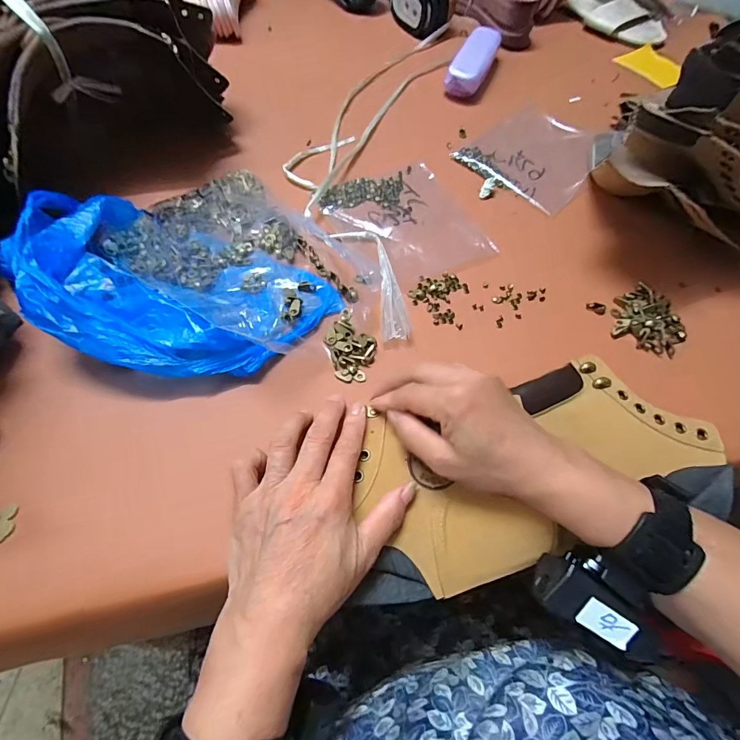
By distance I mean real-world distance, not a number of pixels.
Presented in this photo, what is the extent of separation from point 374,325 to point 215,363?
134 millimetres

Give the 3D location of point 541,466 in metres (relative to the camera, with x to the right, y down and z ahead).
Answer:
(0.103, 0.058, 0.242)

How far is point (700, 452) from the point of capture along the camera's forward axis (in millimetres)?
316

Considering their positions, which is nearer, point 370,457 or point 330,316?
point 370,457

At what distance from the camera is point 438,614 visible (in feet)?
1.500

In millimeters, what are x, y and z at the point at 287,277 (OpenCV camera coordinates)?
(-77, -86, 376)

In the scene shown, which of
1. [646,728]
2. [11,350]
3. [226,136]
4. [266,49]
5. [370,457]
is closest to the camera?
[646,728]

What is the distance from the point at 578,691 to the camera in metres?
0.225

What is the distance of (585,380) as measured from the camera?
338mm

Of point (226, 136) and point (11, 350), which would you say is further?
point (226, 136)

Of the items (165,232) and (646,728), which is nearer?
(646,728)

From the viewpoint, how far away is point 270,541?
0.781 ft

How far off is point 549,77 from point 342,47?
37.0 cm

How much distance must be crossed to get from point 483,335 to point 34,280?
13.63 inches

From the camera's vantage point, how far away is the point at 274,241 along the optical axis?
394 millimetres

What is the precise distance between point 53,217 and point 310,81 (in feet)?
1.858

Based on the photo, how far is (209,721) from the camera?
0.636ft

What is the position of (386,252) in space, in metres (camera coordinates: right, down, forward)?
(0.017, -0.115, 0.394)

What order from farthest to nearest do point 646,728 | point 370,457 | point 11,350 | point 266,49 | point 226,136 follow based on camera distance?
point 266,49, point 226,136, point 11,350, point 370,457, point 646,728

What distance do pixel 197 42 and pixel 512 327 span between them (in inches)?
17.28

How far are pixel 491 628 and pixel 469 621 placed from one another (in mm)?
23

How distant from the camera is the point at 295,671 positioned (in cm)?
21.2

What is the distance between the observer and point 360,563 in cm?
24.1
